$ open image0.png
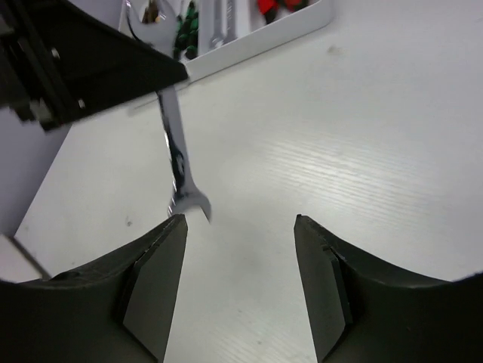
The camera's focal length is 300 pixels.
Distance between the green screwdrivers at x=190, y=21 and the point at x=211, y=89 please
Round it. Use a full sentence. A straight line from the green screwdrivers at x=190, y=21 to the point at x=211, y=89 would be 0.15 metres long.
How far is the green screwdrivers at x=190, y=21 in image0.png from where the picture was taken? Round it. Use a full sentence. The picture puts the green screwdrivers at x=190, y=21 in image0.png at a depth of 0.50 metres.
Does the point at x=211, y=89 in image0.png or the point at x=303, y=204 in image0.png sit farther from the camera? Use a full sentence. Comparing the point at x=211, y=89 in image0.png with the point at x=303, y=204 in image0.png, the object at greater depth is the point at x=211, y=89 in image0.png.
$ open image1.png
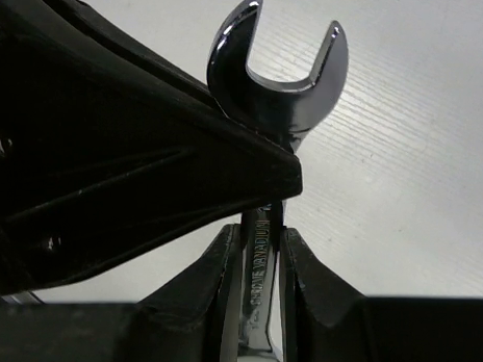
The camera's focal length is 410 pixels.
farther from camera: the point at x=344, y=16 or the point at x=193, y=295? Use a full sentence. Of the point at x=344, y=16 and the point at x=193, y=295, the one with the larger depth is the point at x=344, y=16.
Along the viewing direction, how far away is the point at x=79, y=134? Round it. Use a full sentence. The picture puts the point at x=79, y=134 at a depth of 0.10 metres.
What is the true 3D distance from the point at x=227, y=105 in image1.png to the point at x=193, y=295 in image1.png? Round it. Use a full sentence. The real-world distance between the point at x=227, y=105 in image1.png and the point at x=193, y=295 in image1.png is approximately 0.05 metres.
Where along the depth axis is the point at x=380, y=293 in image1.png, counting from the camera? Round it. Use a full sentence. The point at x=380, y=293 in image1.png is at a depth of 0.30 metres.
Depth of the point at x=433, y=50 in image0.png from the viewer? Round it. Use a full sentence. The picture puts the point at x=433, y=50 in image0.png at a depth of 0.30 metres.
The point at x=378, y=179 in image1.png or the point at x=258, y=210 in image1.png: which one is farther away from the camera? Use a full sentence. Of the point at x=378, y=179 in image1.png and the point at x=258, y=210 in image1.png, the more remote from the camera is the point at x=378, y=179 in image1.png.
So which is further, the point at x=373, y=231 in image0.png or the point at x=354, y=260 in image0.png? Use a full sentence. From the camera's viewpoint, the farther of the point at x=373, y=231 in image0.png and the point at x=354, y=260 in image0.png is the point at x=373, y=231 in image0.png.
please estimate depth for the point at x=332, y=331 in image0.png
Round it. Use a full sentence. Measured from the camera, the point at x=332, y=331 in image0.png is 0.09 metres away.
